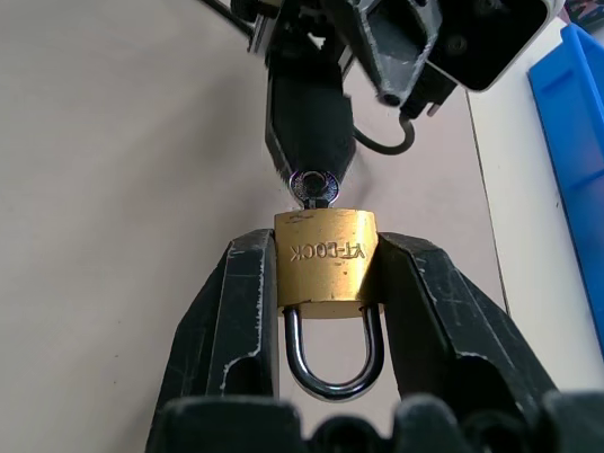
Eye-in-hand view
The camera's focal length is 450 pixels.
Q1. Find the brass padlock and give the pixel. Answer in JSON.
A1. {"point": [327, 263]}

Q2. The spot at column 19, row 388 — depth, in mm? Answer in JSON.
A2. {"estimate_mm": 149}

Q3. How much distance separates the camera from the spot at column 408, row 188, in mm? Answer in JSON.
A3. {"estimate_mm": 305}

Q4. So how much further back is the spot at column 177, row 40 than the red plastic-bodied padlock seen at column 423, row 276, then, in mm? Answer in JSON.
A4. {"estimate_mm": null}

